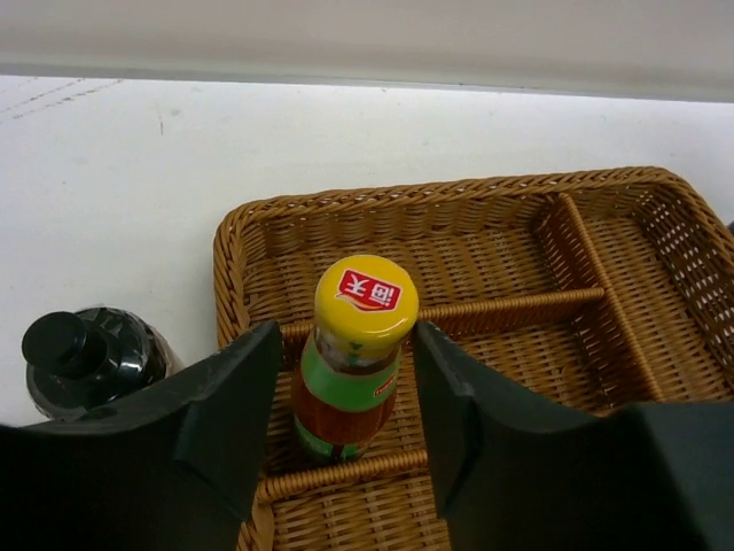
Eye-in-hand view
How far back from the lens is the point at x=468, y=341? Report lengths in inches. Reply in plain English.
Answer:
13.6 in.
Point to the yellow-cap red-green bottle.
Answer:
x=356, y=362
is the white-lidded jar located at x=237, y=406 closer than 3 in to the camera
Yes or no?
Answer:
I don't see a white-lidded jar.
